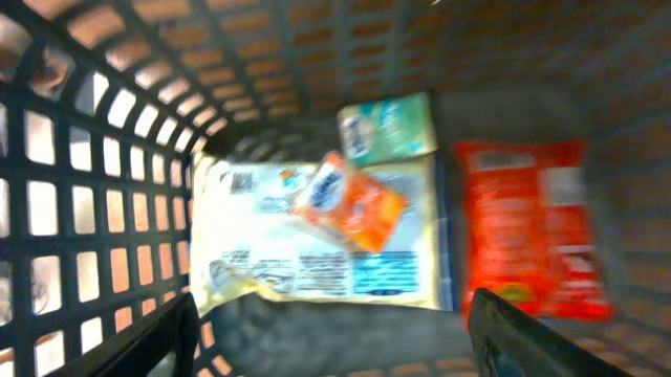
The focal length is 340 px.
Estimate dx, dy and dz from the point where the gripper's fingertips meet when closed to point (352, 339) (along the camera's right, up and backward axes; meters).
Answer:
(0.016, -0.100, -0.206)

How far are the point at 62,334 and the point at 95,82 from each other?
0.442 feet

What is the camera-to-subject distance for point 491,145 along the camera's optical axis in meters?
0.294

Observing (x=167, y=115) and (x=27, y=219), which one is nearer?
(x=27, y=219)

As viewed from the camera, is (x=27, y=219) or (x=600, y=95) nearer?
(x=27, y=219)

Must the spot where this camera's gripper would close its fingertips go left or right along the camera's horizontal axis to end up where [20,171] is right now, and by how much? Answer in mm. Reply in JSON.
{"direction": "left", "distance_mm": 147}

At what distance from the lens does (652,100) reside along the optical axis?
24.9cm

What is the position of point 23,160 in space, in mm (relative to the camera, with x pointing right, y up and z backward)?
(-147, 14, -158)

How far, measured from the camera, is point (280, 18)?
191mm

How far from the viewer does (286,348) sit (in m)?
0.304

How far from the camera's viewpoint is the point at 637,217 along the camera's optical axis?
27.2 cm

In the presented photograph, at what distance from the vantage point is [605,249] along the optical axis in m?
0.304

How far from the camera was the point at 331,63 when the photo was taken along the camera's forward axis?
0.794 feet

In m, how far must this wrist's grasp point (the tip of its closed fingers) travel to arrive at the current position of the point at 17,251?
0.157

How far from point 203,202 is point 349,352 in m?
0.180

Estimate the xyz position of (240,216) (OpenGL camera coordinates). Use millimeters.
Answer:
(-75, -21, -266)

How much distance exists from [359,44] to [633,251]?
28.0 cm

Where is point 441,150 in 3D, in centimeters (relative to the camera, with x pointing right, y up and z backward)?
(9.9, 3.7, -31.9)

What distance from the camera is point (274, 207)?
0.894 ft

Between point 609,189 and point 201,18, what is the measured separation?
0.343 m

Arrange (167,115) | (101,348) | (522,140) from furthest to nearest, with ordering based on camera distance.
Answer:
(522,140), (167,115), (101,348)

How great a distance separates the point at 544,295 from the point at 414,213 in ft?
0.400

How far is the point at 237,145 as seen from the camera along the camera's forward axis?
32.6 cm

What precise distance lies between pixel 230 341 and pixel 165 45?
248mm

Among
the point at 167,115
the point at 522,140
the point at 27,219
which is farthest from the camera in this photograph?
the point at 522,140

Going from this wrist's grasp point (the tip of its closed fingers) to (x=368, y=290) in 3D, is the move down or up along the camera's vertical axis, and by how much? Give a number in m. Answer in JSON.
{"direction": "down", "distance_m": 0.049}

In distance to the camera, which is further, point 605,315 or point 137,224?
point 605,315
